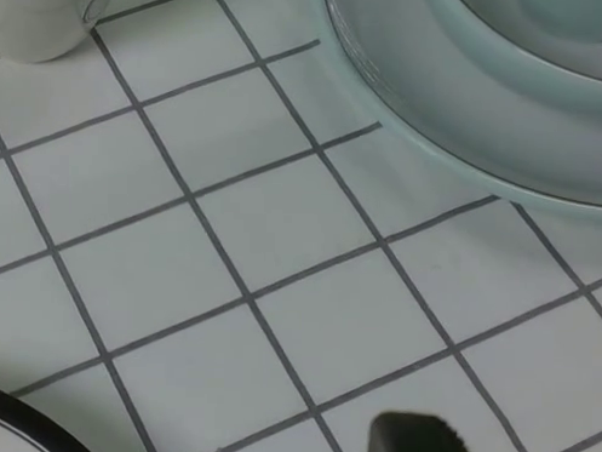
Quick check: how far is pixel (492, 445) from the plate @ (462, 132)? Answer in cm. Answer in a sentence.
The actual distance between pixel (492, 445) and the plate @ (462, 132) is close to 10.5 centimetres.

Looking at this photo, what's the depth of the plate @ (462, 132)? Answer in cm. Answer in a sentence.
Looking through the camera, the plate @ (462, 132) is about 37.3 centimetres away.

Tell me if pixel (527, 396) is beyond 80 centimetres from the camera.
no

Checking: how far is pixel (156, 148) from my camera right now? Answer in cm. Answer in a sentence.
Measured from the camera, pixel (156, 148) is 36.4 centimetres away.

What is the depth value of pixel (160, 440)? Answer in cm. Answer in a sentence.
The distance between the lens and pixel (160, 440) is 31.0 centimetres.

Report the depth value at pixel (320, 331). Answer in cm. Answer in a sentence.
Looking through the camera, pixel (320, 331) is about 33.7 centimetres away.

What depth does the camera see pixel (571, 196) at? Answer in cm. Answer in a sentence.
Measured from the camera, pixel (571, 196) is 36.0 centimetres away.

